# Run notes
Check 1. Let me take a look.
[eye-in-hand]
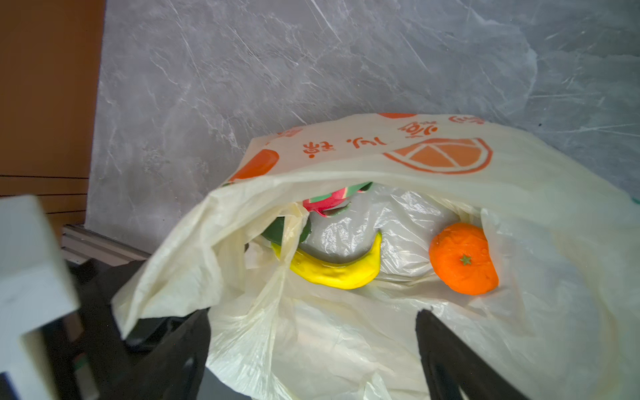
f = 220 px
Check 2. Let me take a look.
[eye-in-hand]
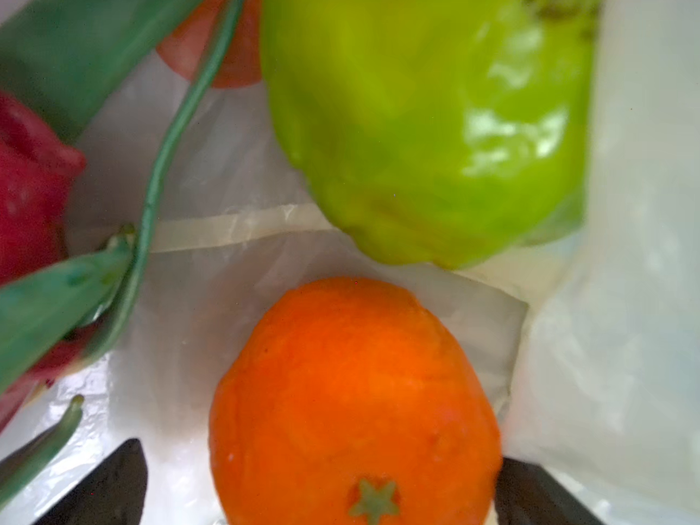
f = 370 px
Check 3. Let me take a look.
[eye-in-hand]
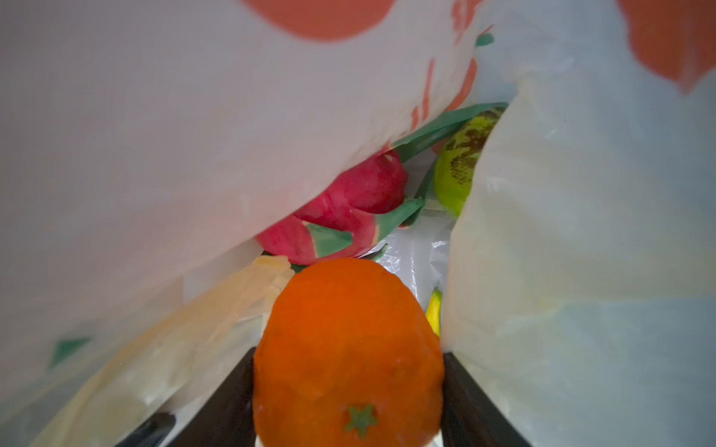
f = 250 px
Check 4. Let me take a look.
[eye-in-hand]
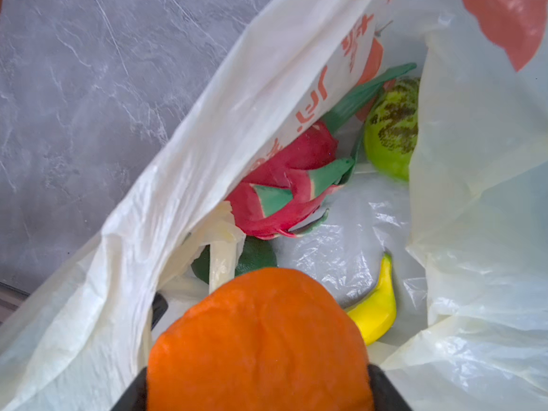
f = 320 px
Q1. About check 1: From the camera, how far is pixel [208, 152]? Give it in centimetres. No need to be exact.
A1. Along the camera's viewing axis, pixel [208, 152] is 39 centimetres out.

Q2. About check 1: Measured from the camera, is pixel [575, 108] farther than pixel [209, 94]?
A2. No.

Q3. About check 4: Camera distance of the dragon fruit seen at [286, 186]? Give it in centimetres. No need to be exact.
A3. The dragon fruit seen at [286, 186] appears at a camera distance of 24 centimetres.

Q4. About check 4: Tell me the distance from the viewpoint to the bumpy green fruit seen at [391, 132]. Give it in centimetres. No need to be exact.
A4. The camera sees the bumpy green fruit seen at [391, 132] at a depth of 23 centimetres.

